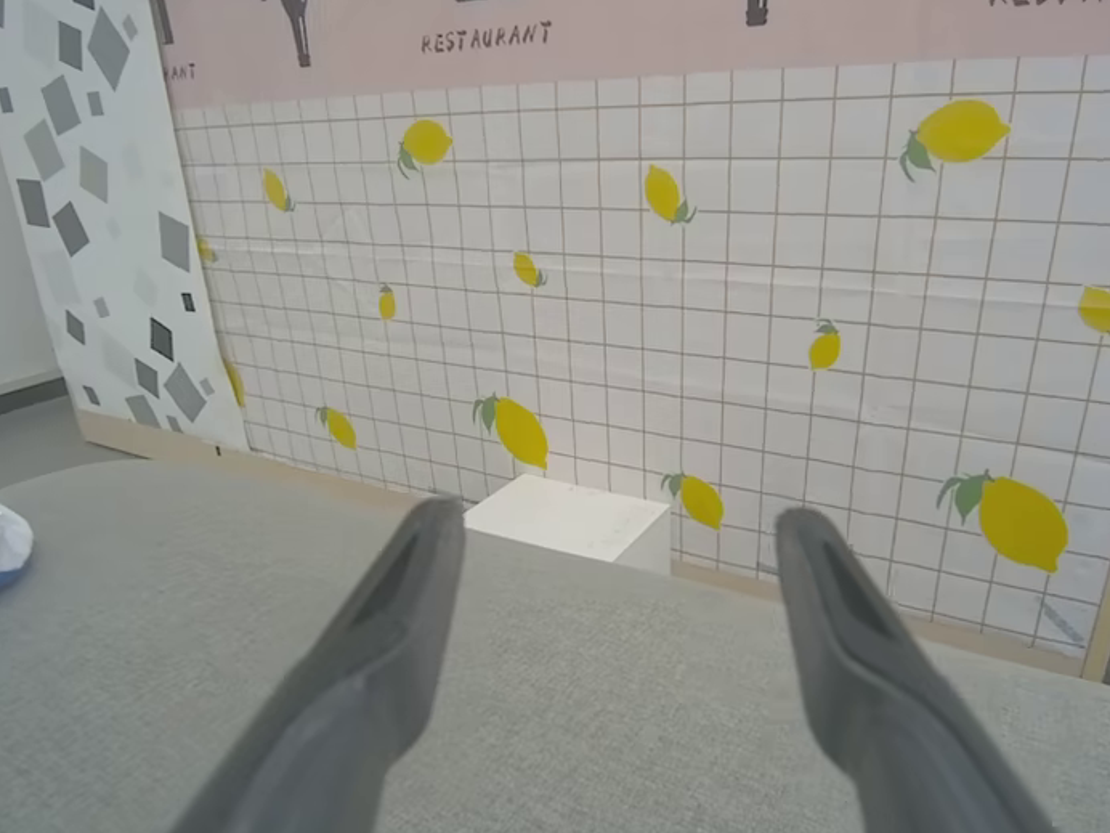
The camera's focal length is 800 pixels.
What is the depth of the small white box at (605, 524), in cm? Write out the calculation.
Physical span ≈ 23.6 cm
Opposite edges: (487, 498), (670, 539)
Span in pixels = √((670 − 487)² + (539 − 498)²) = 188 px
Depth = focal length × physical span ÷ span in pixels = 800 × 23.6 ÷ 188 = 100.4 cm
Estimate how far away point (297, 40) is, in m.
0.99
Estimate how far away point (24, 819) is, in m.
0.26
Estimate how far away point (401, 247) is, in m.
1.03
